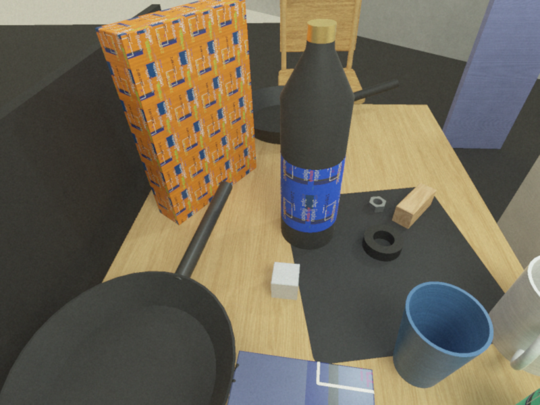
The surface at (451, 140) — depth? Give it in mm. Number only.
2074
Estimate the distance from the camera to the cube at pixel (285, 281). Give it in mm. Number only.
435
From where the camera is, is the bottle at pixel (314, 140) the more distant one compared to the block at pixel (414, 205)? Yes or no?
No
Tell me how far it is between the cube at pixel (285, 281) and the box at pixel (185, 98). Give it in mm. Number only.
287
